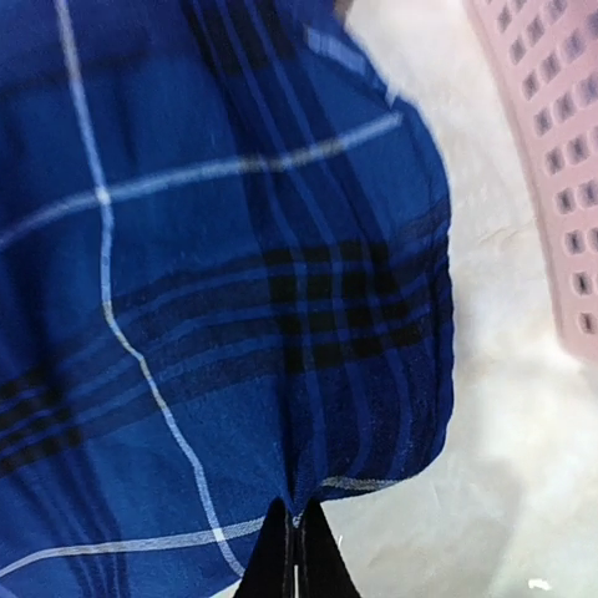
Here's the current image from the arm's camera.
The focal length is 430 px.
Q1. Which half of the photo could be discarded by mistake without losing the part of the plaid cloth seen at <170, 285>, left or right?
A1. Right.

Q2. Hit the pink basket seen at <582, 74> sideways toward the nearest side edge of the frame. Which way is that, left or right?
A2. Right.

